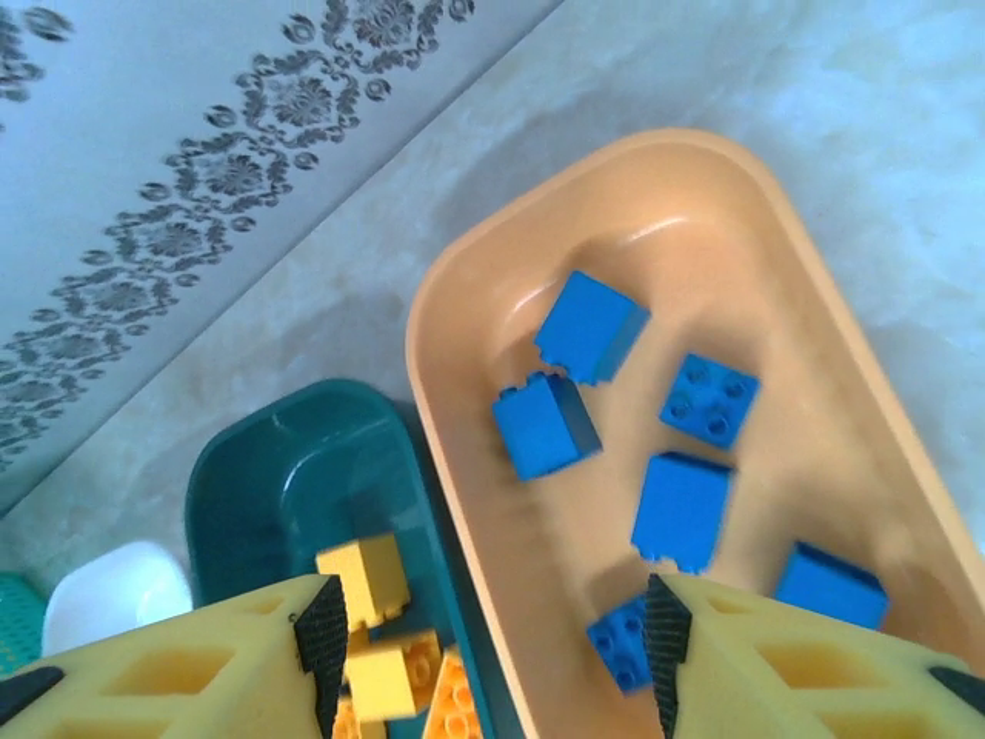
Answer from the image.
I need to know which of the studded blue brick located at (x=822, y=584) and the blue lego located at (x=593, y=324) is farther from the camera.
The blue lego.
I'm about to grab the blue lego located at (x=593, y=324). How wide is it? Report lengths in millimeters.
40 mm.
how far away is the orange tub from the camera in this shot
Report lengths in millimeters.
275 mm.
